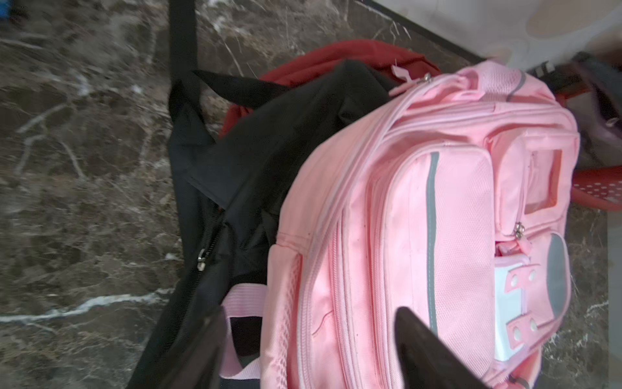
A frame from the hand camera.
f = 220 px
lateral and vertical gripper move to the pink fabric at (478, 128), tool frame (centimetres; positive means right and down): 14.7, -5.0
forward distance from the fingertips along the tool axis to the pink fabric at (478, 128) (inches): 5.1
